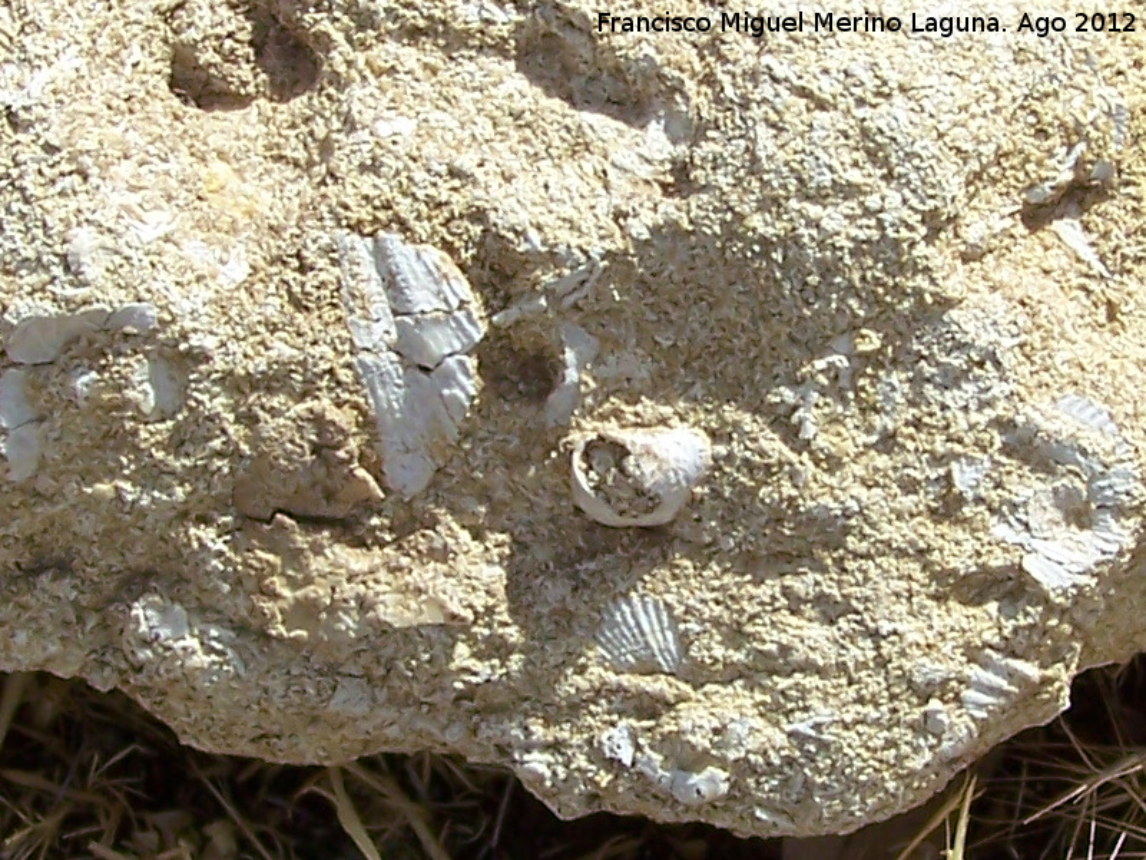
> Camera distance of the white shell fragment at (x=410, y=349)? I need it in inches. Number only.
15.5
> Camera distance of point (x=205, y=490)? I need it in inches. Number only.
15.8
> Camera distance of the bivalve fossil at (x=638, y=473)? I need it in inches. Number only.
15.7
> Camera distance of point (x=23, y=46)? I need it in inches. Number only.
15.8
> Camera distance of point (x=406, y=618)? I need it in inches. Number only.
15.9
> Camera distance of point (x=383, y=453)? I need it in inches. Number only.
15.7
